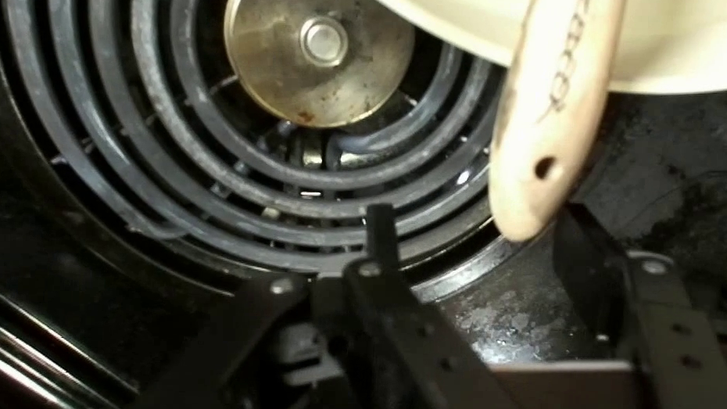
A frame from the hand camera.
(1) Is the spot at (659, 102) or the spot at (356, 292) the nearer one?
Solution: The spot at (356, 292) is in front.
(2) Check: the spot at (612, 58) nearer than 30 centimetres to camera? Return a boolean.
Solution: True
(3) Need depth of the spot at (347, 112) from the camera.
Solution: 20 centimetres, roughly.
